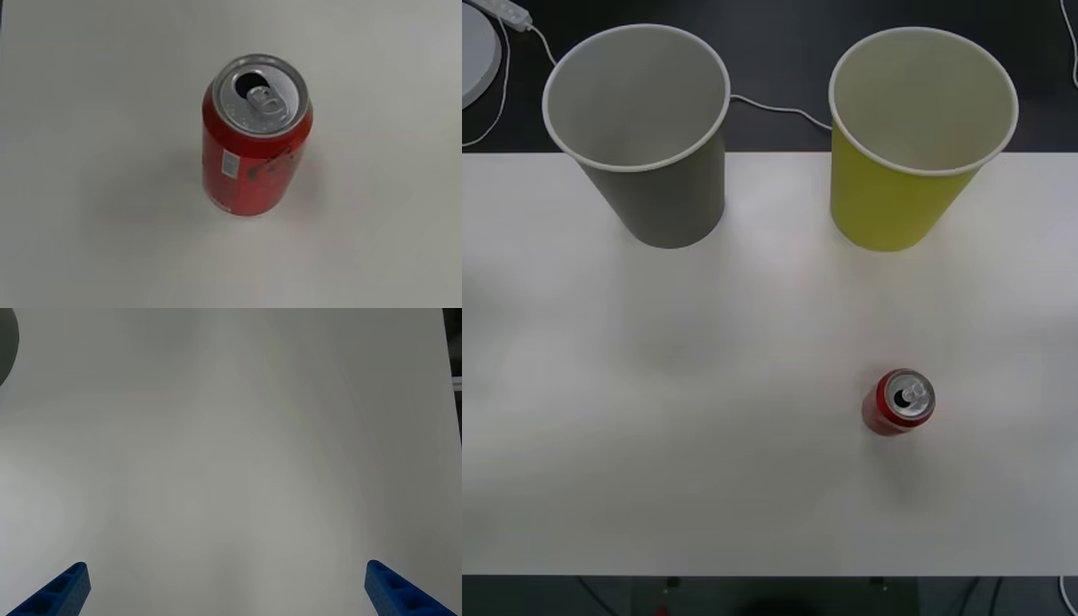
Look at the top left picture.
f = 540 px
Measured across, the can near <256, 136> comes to 62 mm.
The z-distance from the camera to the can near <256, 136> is 296 mm.
